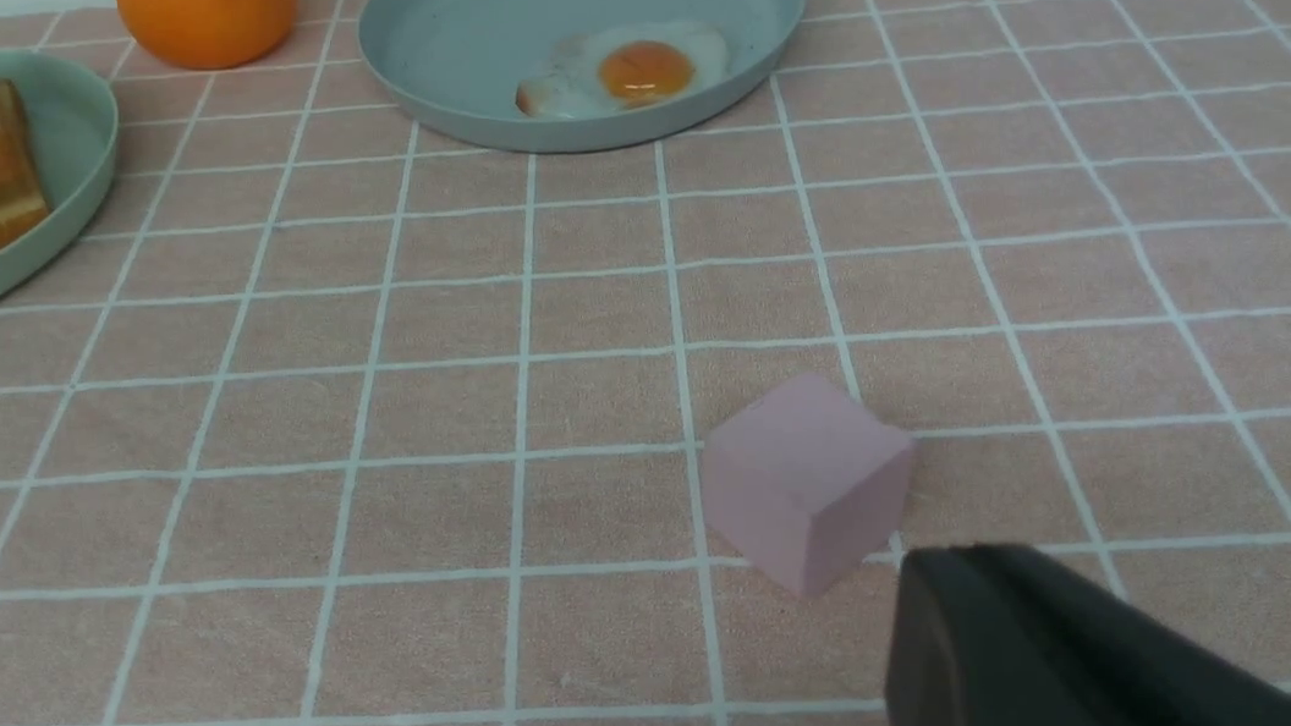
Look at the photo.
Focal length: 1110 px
<question>need width of the pink cube at pixel x=809, y=478</question>
<answer>Around 5 centimetres across.</answer>
<question>Range to the pink cube at pixel x=809, y=478?</question>
<answer>It's about 25 centimetres away.</answer>
